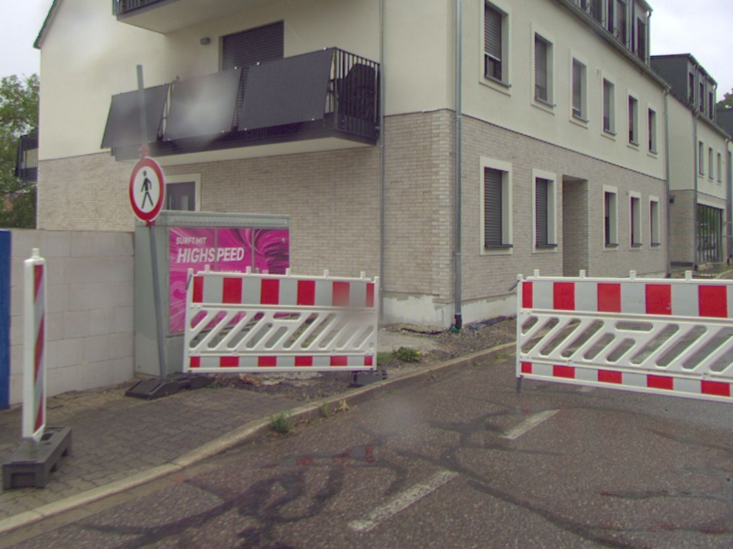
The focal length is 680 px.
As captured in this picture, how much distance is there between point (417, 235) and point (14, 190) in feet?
102

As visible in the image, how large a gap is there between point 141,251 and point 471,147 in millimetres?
6496

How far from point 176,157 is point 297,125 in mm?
3554

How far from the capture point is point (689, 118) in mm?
29146

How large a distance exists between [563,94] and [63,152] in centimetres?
1222

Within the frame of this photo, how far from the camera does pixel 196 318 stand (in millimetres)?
6775

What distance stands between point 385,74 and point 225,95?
8.99 feet

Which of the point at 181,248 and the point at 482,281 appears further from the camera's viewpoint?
the point at 482,281

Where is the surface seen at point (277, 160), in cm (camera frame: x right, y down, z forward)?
(-168, -206, 1276)

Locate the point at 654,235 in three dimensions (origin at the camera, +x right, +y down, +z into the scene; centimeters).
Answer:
(874, -120, 2254)

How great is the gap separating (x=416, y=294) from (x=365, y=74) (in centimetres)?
355

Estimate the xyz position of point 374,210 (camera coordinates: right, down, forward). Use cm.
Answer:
(13, -104, 1163)

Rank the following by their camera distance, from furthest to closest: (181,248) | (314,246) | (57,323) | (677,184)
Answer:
(677,184), (314,246), (181,248), (57,323)

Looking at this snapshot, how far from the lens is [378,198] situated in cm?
1162

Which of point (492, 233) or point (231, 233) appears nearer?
point (231, 233)

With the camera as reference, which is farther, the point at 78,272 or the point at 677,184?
the point at 677,184

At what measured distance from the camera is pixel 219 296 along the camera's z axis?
6598mm

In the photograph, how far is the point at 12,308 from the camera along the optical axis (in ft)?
18.6

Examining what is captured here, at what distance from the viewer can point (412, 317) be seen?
37.3ft

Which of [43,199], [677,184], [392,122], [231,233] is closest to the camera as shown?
[231,233]

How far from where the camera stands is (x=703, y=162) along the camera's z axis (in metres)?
30.0

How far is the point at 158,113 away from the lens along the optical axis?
40.7 feet

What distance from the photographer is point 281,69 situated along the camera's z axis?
1083 cm
